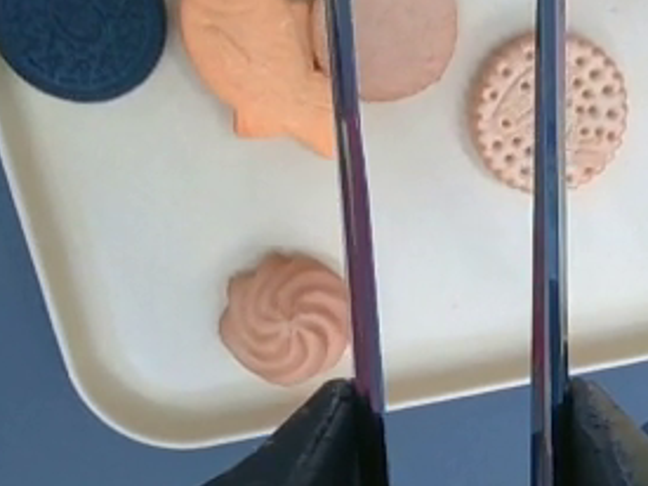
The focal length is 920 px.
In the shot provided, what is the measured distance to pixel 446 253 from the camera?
29.4 centimetres

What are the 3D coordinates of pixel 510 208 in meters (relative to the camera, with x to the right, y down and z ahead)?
(0.060, -0.011, 0.290)

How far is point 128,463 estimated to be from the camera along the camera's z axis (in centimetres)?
31.6

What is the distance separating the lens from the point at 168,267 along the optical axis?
296mm

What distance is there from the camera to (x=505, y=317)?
0.982ft

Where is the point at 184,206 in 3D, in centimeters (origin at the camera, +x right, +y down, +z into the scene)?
(-4.1, -1.1, 29.1)

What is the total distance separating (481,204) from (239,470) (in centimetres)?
19.7

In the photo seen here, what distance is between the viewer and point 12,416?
1.023 feet

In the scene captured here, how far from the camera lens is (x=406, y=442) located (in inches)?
12.33

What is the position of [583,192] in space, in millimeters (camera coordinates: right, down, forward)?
(83, -16, 288)

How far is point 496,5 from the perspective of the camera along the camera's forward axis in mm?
273

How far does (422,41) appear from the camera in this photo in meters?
0.267

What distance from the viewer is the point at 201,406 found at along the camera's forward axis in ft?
1.009

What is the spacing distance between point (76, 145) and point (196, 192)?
0.121ft

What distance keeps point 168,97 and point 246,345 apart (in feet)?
0.255

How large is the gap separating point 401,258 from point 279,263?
0.127ft
